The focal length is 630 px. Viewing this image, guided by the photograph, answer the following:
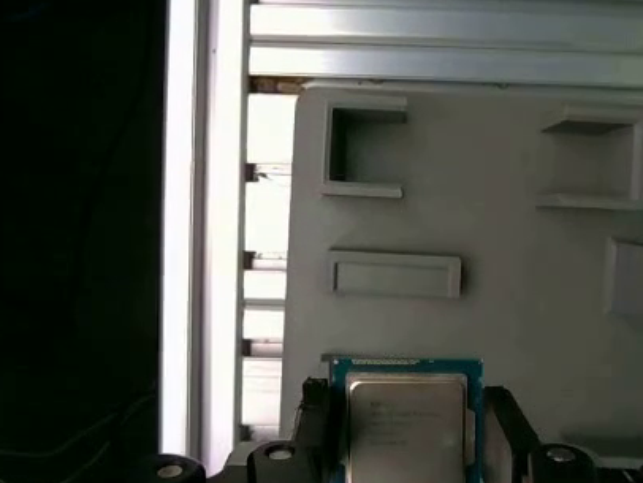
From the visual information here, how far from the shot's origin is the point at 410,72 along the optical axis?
0.277m

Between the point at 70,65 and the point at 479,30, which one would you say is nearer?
the point at 479,30

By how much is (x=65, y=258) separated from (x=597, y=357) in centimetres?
106.3

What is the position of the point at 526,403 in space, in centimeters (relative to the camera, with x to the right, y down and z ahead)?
(9.2, 7.2, 27.7)

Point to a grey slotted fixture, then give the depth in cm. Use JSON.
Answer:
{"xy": [510, 344], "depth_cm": 27.5}

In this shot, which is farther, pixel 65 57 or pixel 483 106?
pixel 65 57

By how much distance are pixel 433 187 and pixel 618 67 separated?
10.1cm

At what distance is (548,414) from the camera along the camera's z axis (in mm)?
276

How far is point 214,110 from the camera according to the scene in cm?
28.8

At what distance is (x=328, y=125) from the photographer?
0.238 metres

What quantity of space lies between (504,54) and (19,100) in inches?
42.51

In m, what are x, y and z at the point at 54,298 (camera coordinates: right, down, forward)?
(-0.475, 0.101, 1.172)

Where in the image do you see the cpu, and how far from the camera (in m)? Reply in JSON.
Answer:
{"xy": [407, 442], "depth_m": 0.155}

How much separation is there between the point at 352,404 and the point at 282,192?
146 millimetres

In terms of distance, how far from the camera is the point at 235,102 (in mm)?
285

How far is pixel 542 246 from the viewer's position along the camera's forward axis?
0.887 ft

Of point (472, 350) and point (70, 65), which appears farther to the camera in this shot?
point (70, 65)

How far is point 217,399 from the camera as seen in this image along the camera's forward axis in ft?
0.976

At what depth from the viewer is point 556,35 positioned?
27.1 centimetres
